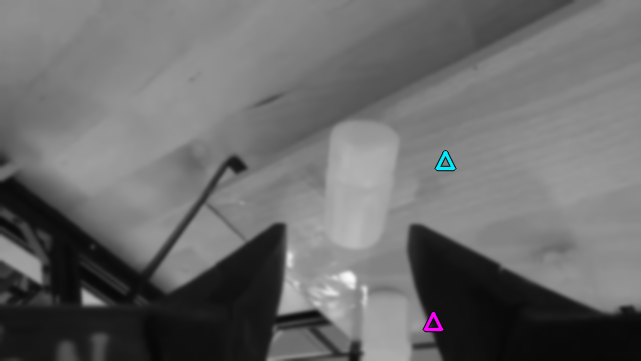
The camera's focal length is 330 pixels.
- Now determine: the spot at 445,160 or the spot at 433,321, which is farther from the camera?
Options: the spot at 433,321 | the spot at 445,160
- the spot at 445,160
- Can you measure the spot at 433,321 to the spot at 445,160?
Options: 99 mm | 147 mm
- 99 mm
